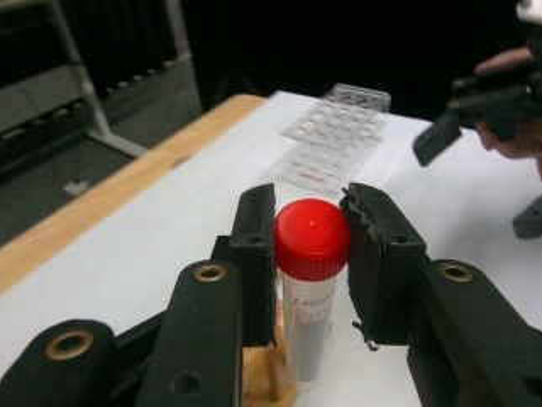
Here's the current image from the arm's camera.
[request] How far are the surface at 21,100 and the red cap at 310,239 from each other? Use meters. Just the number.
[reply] 1.824
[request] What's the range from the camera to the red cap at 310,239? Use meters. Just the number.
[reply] 0.092
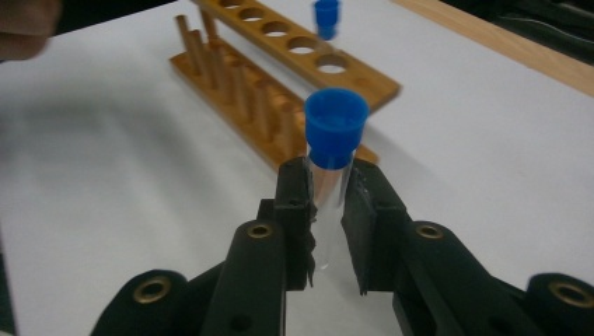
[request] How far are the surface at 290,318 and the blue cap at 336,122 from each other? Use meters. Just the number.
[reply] 0.161
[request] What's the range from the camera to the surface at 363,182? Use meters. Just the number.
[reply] 0.088
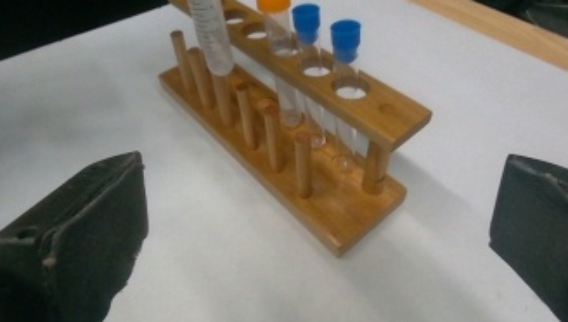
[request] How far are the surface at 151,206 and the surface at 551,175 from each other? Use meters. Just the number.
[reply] 0.254
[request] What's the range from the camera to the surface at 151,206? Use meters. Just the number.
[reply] 0.277
